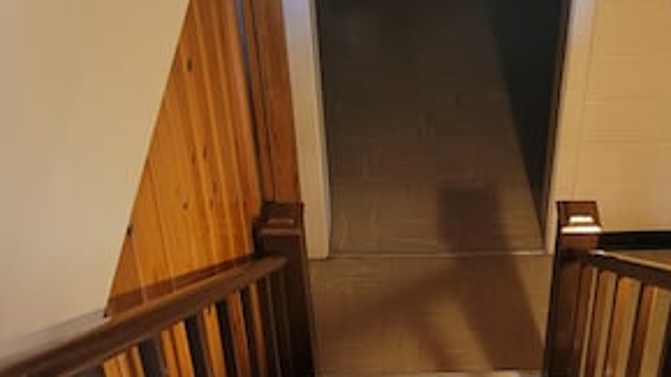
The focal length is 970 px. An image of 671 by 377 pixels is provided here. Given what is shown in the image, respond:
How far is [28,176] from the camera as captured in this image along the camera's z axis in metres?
1.37

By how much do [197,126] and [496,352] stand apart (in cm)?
198

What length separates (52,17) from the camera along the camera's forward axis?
143 centimetres

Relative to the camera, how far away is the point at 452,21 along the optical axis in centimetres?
632

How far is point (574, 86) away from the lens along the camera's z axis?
395 cm

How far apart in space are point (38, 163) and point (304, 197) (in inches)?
120

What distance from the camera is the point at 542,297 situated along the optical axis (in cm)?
439

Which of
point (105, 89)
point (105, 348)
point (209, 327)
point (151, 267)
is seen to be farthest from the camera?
point (209, 327)

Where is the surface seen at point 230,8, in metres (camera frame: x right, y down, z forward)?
(-0.33, -0.59, 3.24)

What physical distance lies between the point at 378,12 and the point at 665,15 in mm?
2963

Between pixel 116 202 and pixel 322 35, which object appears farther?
pixel 322 35

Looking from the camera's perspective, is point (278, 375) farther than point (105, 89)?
Yes

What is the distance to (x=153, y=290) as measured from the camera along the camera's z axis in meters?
2.28

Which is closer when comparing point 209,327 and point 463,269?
point 209,327

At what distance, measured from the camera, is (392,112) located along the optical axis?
17.9 feet

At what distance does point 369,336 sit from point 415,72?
203 cm

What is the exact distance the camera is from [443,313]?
4360mm

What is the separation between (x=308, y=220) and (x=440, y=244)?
0.64 metres

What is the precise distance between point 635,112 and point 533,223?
89cm

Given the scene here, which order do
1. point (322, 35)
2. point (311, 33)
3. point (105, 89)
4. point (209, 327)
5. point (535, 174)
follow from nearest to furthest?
point (105, 89)
point (209, 327)
point (311, 33)
point (535, 174)
point (322, 35)

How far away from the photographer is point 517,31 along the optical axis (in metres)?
6.14

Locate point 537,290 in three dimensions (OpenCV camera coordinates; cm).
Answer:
(93, 47, 443)

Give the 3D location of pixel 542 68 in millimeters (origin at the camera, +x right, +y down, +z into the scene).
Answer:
(1233, -719, 5690)
